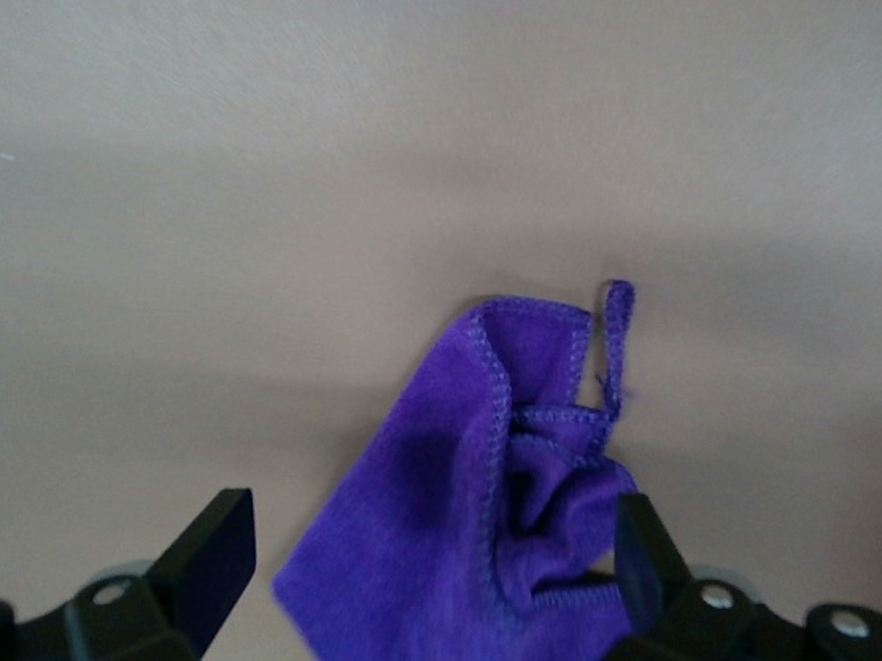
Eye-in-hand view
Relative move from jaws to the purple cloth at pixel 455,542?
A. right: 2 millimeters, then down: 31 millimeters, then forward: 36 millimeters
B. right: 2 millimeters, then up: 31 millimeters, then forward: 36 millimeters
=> A.
